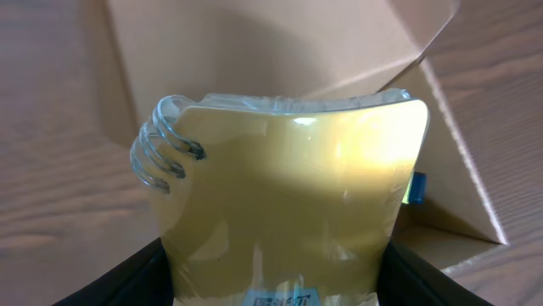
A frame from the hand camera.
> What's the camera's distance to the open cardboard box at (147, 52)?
0.178 m
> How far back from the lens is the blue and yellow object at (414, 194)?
0.195 m
